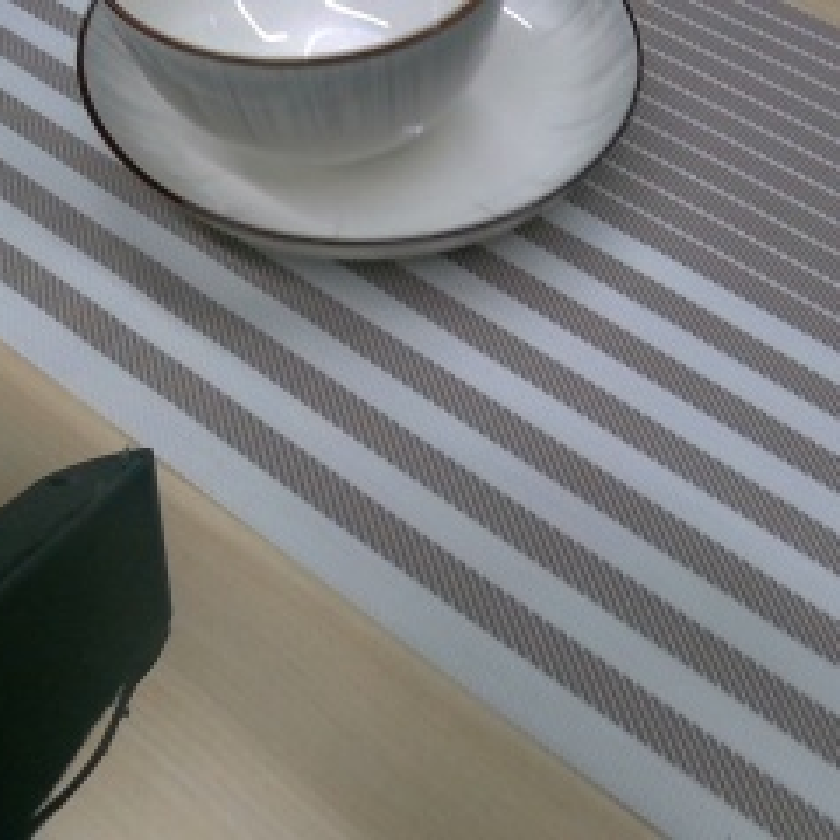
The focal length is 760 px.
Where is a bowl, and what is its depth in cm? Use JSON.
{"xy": [320, 78], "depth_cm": 20.5}
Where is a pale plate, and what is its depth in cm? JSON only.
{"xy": [425, 201], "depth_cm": 24.9}
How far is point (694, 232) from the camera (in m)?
0.259
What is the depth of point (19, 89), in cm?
27.4
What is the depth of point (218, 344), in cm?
23.0
